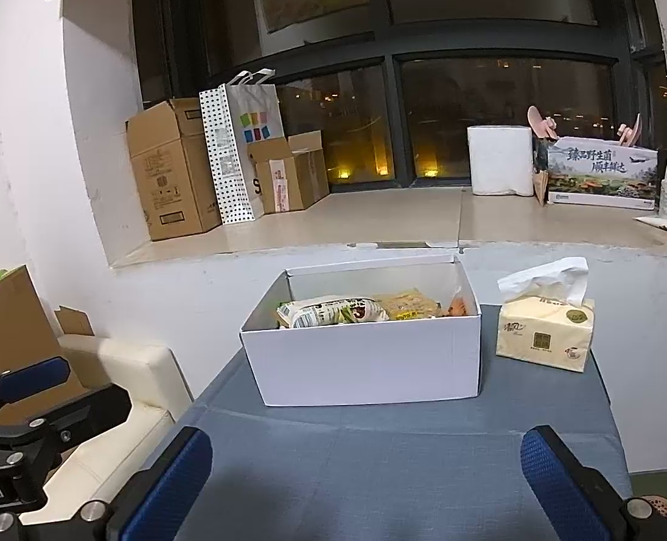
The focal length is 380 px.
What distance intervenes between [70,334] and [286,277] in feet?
3.59

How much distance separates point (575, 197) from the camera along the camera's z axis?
744 mm

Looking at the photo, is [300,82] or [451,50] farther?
[300,82]

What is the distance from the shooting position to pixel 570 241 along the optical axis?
0.54 metres

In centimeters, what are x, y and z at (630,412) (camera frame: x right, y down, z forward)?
(63.8, 28.3, 57.3)

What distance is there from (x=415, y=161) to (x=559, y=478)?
112.8cm

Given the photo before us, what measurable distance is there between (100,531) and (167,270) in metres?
0.86

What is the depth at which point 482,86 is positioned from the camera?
946 mm

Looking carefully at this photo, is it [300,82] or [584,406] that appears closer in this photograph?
[584,406]

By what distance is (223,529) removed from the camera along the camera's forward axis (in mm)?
301

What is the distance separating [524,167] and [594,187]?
0.18 meters

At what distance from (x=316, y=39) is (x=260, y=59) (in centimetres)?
19.9

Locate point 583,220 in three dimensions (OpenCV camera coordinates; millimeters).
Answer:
(497, -118, 631)

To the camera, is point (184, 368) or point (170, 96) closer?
point (184, 368)

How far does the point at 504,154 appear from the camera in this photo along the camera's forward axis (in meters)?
0.83

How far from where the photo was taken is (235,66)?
46.18 inches

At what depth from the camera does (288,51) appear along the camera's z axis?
1068 mm

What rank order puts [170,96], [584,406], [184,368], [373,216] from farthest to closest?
[170,96], [184,368], [373,216], [584,406]

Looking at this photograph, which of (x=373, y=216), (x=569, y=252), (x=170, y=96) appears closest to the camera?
(x=569, y=252)

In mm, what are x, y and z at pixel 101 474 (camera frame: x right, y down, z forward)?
(-578, 462, 678)

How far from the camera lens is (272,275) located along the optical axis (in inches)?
29.37

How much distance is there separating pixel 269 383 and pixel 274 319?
0.11 m

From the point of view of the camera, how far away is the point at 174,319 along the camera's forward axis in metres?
0.90
